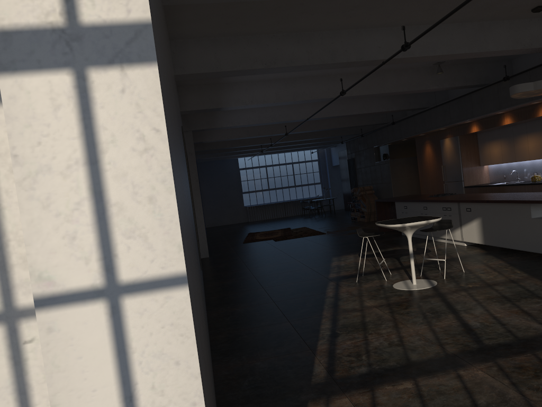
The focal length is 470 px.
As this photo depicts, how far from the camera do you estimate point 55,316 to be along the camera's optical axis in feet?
4.14

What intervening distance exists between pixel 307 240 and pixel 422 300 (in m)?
7.96

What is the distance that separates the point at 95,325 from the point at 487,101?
11.0 metres

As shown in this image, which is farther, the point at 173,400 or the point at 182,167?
the point at 182,167

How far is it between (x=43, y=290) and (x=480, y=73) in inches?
458

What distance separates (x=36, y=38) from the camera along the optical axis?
1.23 m

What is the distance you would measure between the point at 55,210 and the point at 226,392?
3.04m

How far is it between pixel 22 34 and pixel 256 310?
556 cm

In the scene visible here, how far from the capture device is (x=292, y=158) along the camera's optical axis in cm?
2663

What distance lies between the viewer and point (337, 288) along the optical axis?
284 inches

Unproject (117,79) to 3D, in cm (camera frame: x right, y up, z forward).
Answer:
(-47, 36, 127)

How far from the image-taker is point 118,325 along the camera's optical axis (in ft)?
4.25

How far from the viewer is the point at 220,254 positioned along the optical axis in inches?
516

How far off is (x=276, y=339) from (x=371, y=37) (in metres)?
5.00

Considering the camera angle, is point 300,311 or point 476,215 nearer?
point 300,311

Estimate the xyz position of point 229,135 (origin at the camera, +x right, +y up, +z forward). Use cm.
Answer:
(-204, 261, 1565)

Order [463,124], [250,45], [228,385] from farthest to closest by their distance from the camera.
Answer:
[463,124]
[250,45]
[228,385]

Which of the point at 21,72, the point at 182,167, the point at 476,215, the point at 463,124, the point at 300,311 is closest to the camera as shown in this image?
the point at 21,72

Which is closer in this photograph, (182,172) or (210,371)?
(182,172)

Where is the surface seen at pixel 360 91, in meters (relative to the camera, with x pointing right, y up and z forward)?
(1.56, 2.72, 10.49)

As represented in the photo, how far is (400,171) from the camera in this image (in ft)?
53.9

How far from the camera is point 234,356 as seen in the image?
4736mm

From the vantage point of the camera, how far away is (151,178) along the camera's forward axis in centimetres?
130
